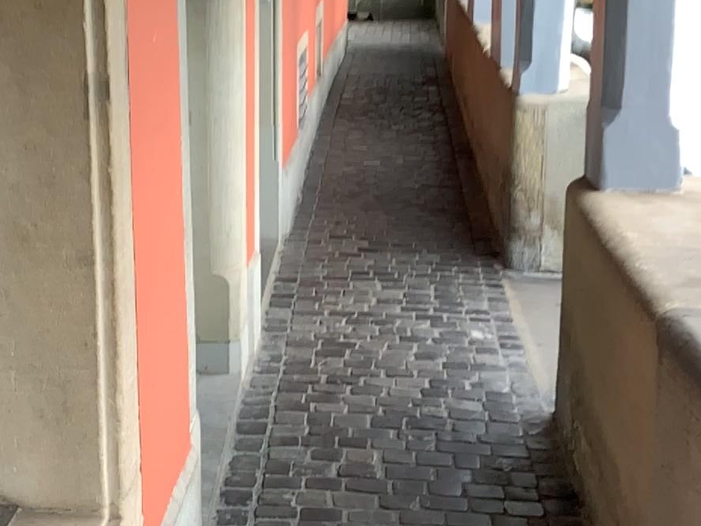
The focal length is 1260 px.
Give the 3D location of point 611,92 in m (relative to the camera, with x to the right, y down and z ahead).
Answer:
(0.71, -0.46, 3.45)

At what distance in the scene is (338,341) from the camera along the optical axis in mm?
4575

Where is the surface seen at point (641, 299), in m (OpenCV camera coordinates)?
(0.59, 0.07, 2.62)

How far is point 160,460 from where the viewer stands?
2392 mm

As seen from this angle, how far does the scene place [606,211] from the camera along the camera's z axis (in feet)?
10.8

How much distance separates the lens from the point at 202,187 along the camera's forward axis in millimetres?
3521

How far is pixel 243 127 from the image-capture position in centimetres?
415

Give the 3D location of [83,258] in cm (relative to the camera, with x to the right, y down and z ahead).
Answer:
(-41, -1, 193)

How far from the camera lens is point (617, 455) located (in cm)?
282

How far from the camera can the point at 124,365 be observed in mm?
2022

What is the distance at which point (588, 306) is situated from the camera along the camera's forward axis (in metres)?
3.26

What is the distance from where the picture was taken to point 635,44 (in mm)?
3391
